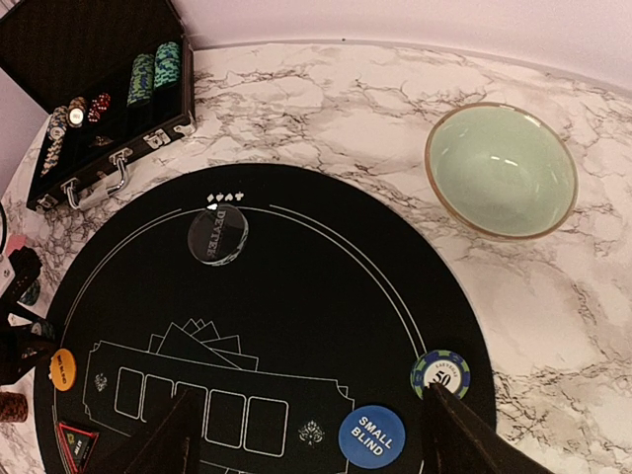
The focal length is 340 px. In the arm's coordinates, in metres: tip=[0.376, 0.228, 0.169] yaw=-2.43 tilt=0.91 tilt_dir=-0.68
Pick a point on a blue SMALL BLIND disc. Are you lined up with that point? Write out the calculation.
Blue SMALL BLIND disc: pixel (372, 435)
Where the gripper would land if lowered vertically: (357, 392)
Error right in the image ≈ 0.010 m
Error up in the image ≈ -0.034 m
Image right, in the arm's axes = (cos(yaw), sin(yaw)) = (cos(-2.43), sin(-2.43)) = (-0.757, -0.653)
Image up, in the arm's axes = (-sin(yaw), cos(yaw)) = (0.653, -0.757)
Move = error right · image right + error up · image up = 0.010 · (-0.757, -0.653) + (-0.034) · (0.653, -0.757) = (-0.030, 0.019) m
New position = tip + move = (0.376, 0.228) + (-0.030, 0.019) = (0.346, 0.247) m
Distance to move = √((-0.030)² + 0.019²) = 0.036 m
Lined up (within 0.02 m)? 0.036 ≥ 0.02, so no
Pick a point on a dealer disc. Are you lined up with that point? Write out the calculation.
Dealer disc: pixel (218, 235)
Where the gripper would land if lowered vertically: (357, 392)
Error right in the image ≈ -0.119 m
Error up in the image ≈ 0.139 m
Image right, in the arm's axes = (cos(yaw), sin(yaw)) = (cos(-2.43), sin(-2.43)) = (-0.757, -0.653)
Image up, in the arm's axes = (-sin(yaw), cos(yaw)) = (0.653, -0.757)
Move = error right · image right + error up · image up = -0.119 · (-0.757, -0.653) + 0.139 · (0.653, -0.757) = (0.181, -0.028) m
New position = tip + move = (0.376, 0.228) + (0.181, -0.028) = (0.557, 0.200) m
Distance to move = √(0.181² + (-0.028)²) = 0.183 m
Lined up (within 0.02 m)? 0.183 ≥ 0.02, so no
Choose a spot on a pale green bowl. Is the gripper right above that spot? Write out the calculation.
Pale green bowl: pixel (502, 170)
Where the gripper would land if lowered vertically: (357, 392)
Error right in the image ≈ 0.135 m
Error up in the image ≈ 0.158 m
Image right, in the arm's axes = (cos(yaw), sin(yaw)) = (cos(-2.43), sin(-2.43)) = (-0.757, -0.653)
Image up, in the arm's axes = (-sin(yaw), cos(yaw)) = (0.653, -0.757)
Move = error right · image right + error up · image up = 0.135 · (-0.757, -0.653) + 0.158 · (0.653, -0.757) = (0.001, -0.208) m
New position = tip + move = (0.376, 0.228) + (0.001, -0.208) = (0.377, 0.020) m
Distance to move = √(0.001² + (-0.208)²) = 0.208 m
Lined up (within 0.02 m)? 0.208 ≥ 0.02, so no
